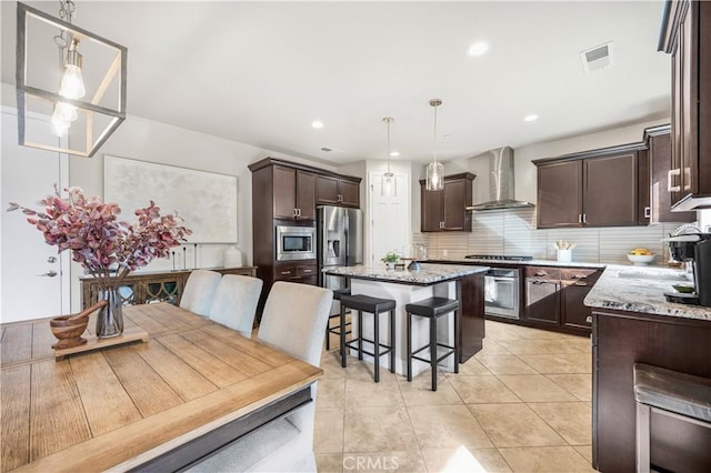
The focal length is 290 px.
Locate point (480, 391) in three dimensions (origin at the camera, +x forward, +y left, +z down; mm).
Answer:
(2373, -1014, 1257)

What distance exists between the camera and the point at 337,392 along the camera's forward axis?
92.8 inches

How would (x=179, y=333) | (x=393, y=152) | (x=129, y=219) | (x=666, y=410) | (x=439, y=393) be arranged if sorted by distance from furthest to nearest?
(x=393, y=152) > (x=129, y=219) > (x=439, y=393) > (x=179, y=333) > (x=666, y=410)

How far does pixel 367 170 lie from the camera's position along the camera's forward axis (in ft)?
17.2

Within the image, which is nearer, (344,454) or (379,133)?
(344,454)

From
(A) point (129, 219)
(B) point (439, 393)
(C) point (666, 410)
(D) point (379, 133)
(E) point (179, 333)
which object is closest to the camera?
(C) point (666, 410)

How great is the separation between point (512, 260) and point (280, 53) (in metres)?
3.92

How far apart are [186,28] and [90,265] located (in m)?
1.71

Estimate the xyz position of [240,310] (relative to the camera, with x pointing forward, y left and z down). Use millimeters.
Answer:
(1768, 695, 446)

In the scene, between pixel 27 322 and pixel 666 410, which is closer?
pixel 666 410

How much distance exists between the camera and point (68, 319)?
4.22 feet

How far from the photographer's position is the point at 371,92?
9.41ft

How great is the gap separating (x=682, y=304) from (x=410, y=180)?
4.27 metres

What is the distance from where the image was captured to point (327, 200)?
480 cm

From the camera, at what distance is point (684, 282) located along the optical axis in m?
2.09

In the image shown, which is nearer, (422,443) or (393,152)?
(422,443)

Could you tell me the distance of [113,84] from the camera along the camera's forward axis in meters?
2.64

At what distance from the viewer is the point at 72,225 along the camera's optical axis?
1209mm

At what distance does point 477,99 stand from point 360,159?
2.54 metres

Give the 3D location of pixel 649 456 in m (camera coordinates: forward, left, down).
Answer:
(1.22, -1.23, 0.92)

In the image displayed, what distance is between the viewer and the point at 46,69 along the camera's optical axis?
7.93 feet

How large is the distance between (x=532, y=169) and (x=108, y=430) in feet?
17.4

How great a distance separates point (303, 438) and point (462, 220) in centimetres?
453
